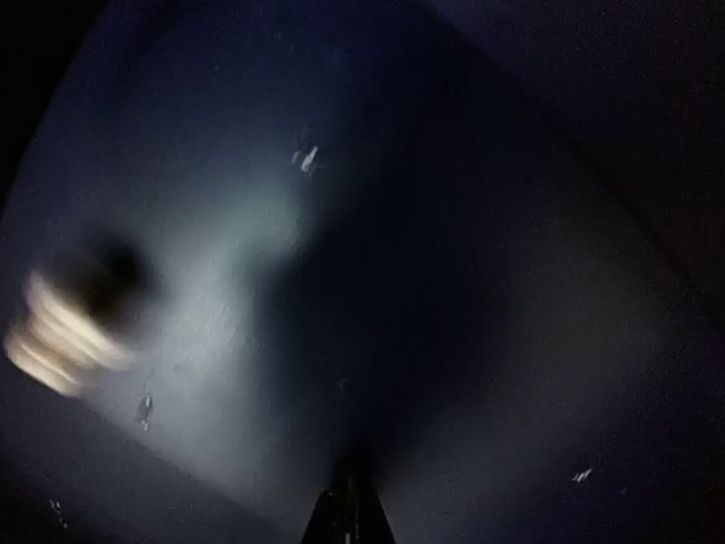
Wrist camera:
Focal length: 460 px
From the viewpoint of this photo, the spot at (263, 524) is 96 millimetres away.
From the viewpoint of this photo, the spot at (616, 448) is 91 millimetres away.
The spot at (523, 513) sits 97 millimetres from the camera.
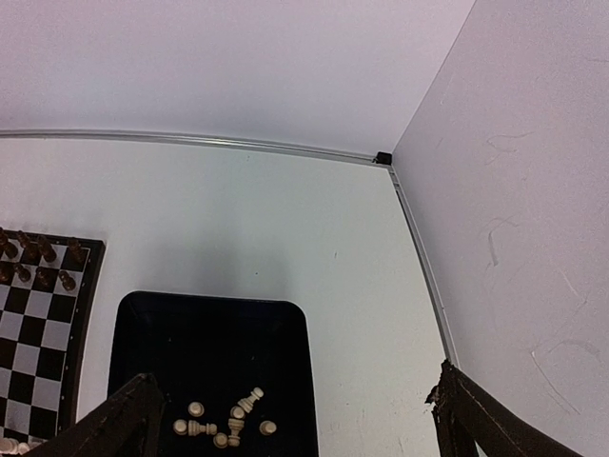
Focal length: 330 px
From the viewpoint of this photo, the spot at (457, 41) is 430 millimetres away.
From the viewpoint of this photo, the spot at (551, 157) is 285 millimetres away.
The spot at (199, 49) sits 425 millimetres from the camera.
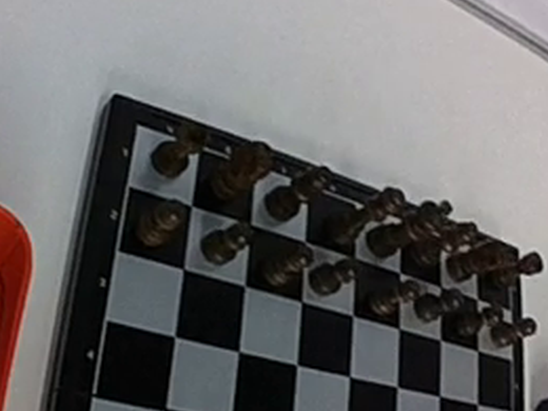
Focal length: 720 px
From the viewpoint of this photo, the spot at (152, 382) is 292 millimetres away.
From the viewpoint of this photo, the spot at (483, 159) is 494 millimetres away.
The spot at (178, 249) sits 321 millimetres from the camera.
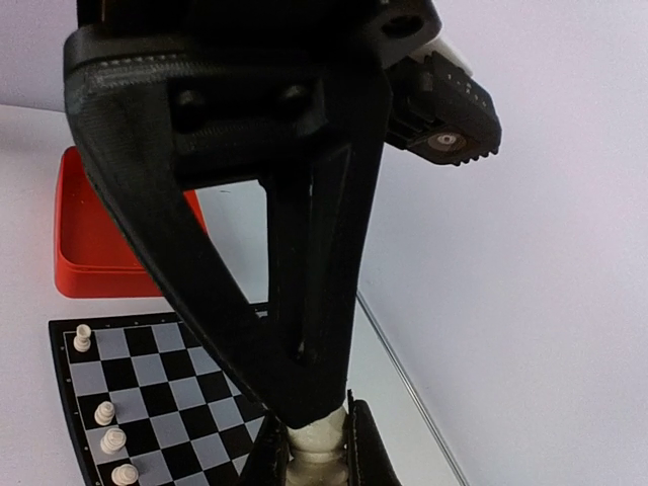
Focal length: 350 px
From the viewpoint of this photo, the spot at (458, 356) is 537 millimetres away.
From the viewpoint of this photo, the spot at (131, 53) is 43 millimetres away.
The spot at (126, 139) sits 46 millimetres from the camera.
